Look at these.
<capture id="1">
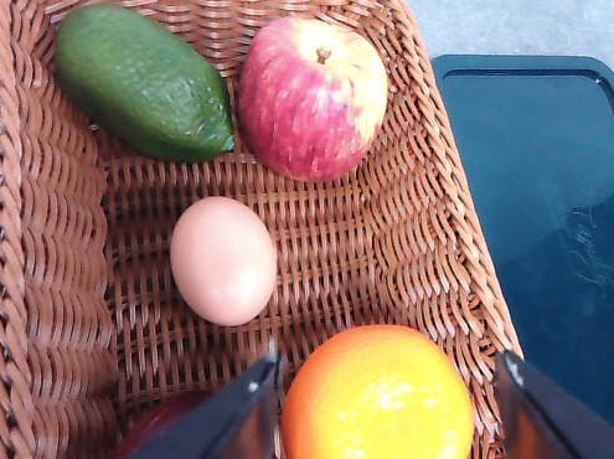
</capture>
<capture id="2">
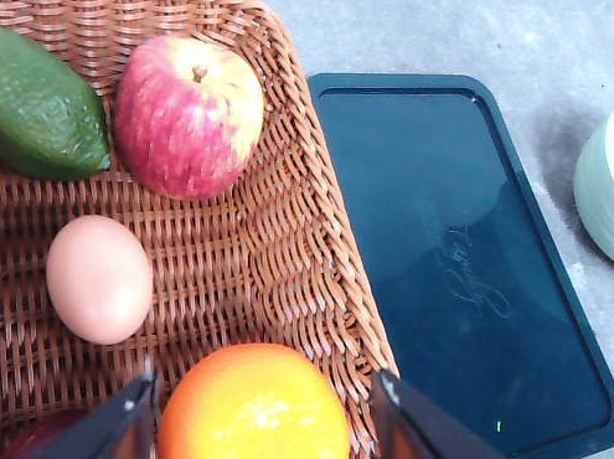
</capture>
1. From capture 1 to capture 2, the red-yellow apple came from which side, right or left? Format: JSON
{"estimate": "right"}
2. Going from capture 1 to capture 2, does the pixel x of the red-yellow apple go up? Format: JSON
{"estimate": "no"}
